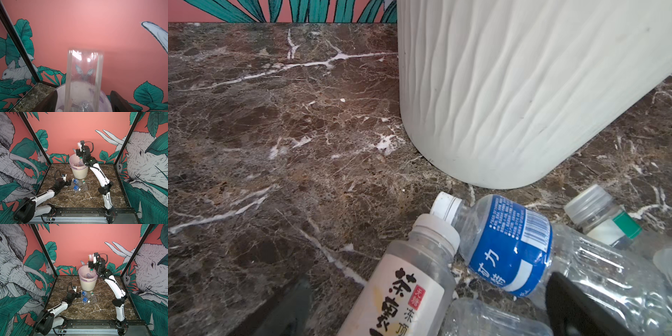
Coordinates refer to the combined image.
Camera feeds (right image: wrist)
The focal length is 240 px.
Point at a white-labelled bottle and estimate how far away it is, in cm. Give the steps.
Position in the image: (402, 305)
Edges: (365, 286), (439, 328)
Size in the image = sqrt((439 - 365)**2 + (328 - 286)**2) = 85 px
Actual size ~ 5.3 cm
Distance = focal length * actual size / size in the image = 240 * 5.3 / 85 = 15.0 cm
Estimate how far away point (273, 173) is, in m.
0.241
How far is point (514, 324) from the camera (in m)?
0.148
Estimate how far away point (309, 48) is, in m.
0.352
